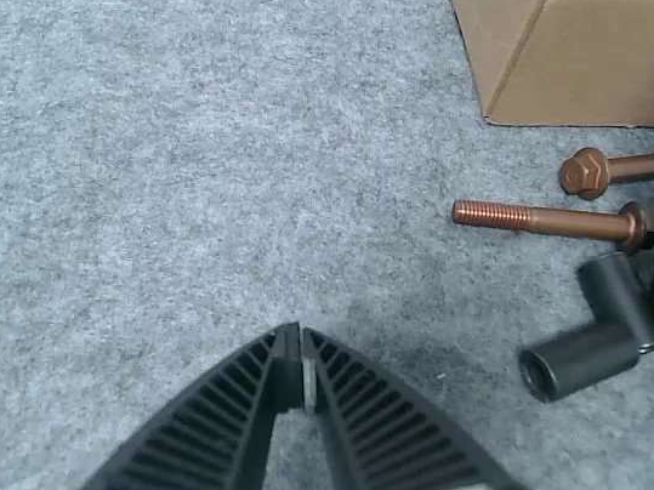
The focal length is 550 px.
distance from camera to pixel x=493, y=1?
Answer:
I'd say 22.1 cm.
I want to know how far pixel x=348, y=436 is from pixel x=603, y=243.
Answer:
The distance is about 16.6 cm.
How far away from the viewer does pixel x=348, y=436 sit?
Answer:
9.1 cm from the camera.
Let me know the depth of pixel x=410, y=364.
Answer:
Maybe 18.5 cm.
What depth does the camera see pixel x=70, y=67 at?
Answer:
Somewhere near 23.6 cm.
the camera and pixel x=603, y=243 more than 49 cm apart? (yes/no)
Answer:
No
